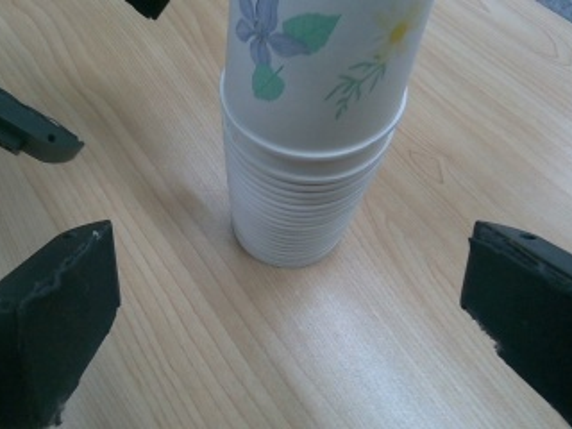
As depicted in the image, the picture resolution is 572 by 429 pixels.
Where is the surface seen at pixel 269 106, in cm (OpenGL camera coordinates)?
(-0.6, 3.5, -12.7)

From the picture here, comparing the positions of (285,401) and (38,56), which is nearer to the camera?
(285,401)

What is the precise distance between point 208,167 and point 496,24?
28.0 cm

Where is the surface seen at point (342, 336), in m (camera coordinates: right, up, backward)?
(0.031, -0.068, -0.220)

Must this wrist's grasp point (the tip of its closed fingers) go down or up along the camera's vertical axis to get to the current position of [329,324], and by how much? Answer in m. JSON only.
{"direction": "down", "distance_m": 0.054}

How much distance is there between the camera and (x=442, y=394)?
210 millimetres

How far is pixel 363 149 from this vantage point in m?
0.142

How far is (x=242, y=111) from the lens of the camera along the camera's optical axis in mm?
140

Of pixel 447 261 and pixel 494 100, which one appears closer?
pixel 447 261

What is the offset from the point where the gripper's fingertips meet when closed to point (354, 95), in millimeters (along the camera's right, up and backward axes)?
(21, 45, -9)

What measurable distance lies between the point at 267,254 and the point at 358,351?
0.239 ft

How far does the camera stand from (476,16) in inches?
13.78

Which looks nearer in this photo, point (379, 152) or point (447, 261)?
point (379, 152)

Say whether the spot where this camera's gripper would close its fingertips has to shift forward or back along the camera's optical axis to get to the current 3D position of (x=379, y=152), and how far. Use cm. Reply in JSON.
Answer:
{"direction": "forward", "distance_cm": 4.3}

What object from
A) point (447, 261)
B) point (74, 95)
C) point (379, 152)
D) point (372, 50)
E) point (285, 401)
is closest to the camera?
point (372, 50)

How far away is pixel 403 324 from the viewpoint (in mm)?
226

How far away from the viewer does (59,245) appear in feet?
0.249

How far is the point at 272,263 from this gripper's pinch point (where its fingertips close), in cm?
12.0

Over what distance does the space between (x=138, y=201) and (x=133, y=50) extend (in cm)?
14.4

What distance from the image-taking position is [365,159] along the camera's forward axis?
0.497ft

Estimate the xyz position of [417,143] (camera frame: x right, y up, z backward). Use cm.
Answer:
(9.3, 5.0, -28.5)

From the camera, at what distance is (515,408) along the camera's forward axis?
0.690 feet

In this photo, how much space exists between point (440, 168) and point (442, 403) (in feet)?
0.488

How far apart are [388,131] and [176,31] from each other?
25.5cm

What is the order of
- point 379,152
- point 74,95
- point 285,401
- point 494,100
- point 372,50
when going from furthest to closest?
1. point 494,100
2. point 74,95
3. point 285,401
4. point 379,152
5. point 372,50

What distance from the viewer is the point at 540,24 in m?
0.349

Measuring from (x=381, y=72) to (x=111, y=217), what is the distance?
0.631 feet
